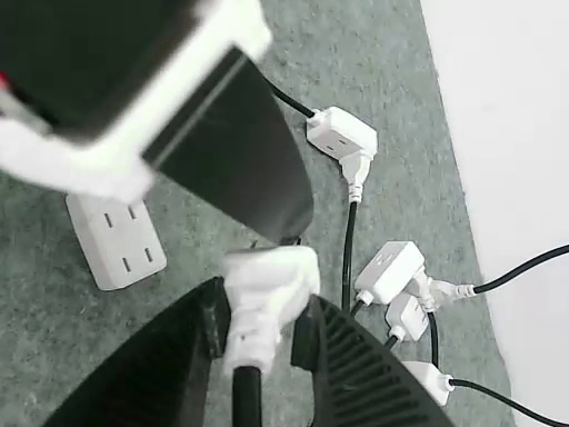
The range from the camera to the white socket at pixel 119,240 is 24 centimetres.
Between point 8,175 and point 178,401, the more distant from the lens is point 8,175.
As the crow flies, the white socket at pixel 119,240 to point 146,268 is 2 centimetres.
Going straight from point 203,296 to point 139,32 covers 6 centimetres.
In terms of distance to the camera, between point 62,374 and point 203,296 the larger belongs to point 62,374.
